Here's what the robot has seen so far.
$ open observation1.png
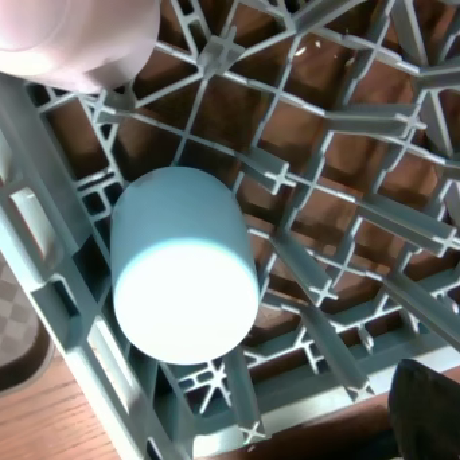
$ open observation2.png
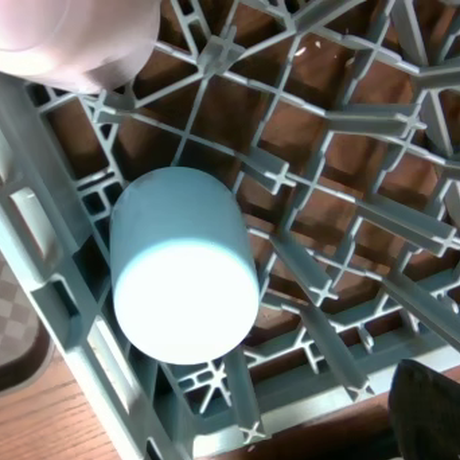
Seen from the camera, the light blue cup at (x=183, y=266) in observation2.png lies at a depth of 17 cm.
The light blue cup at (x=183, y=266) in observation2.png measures 6 cm across.
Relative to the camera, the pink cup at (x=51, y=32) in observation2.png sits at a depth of 14 cm.
